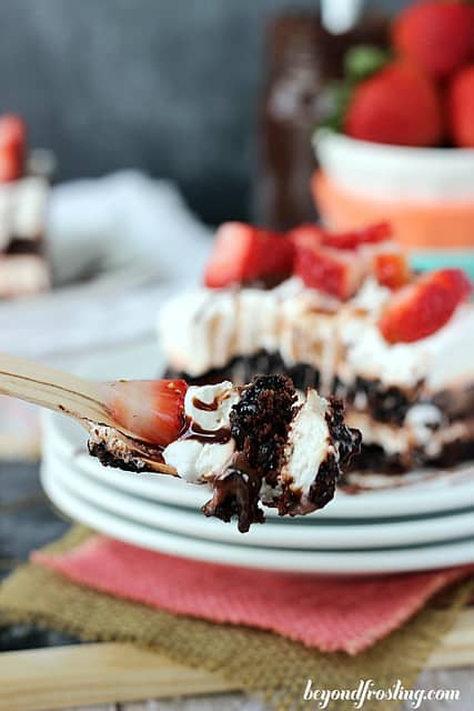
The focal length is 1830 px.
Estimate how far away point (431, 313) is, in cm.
56.0
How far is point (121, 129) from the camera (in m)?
1.174
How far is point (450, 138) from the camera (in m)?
0.779
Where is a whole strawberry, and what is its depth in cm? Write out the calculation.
Pixel: (395, 108)
Endpoints: (346, 107), (441, 108)
Apparent size = √((441 − 346)² + (108 − 107)²) = 95 px
Physical size ≈ 3.9 cm
Distance from the camera = focal length × physical size ÷ apparent size = 1830 × 3.9 ÷ 95 = 75.1 cm
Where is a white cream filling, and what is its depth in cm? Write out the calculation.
Pixel: (210, 421)
Endpoints: (190, 482), (220, 382)
Apparent size = √((220 − 190)² + (482 − 382)²) = 104 px
Physical size ≈ 2.4 cm
Distance from the camera = focal length × physical size ÷ apparent size = 1830 × 2.4 ÷ 104 = 42.2 cm
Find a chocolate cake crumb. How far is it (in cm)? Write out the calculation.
Pixel: (263, 421)
Endpoints: (256, 471), (271, 376)
Apparent size = √((271 − 256)² + (471 − 376)²) = 96 px
Physical size ≈ 2.2 cm
Distance from the camera = focal length × physical size ÷ apparent size = 1830 × 2.2 ÷ 96 = 41.9 cm
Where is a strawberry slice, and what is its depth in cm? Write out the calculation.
Pixel: (248, 256)
Endpoints: (208, 264), (293, 248)
Apparent size = √((293 − 208)² + (264 − 248)²) = 86 px
Physical size ≈ 2.8 cm
Distance from the camera = focal length × physical size ÷ apparent size = 1830 × 2.8 ÷ 86 = 59.6 cm
